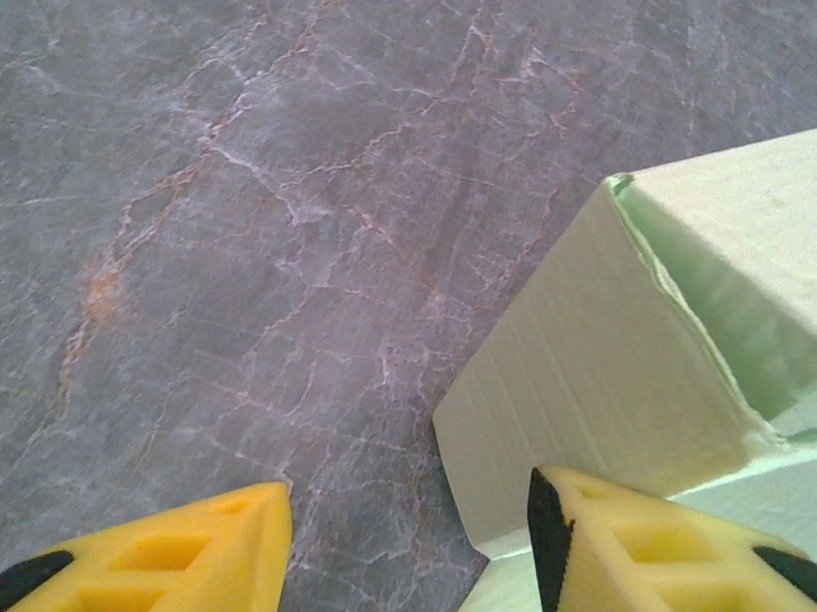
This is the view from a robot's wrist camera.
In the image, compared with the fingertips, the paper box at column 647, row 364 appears higher.
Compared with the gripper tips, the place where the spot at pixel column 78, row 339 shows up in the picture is higher.
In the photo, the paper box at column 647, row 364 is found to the right of the gripper.
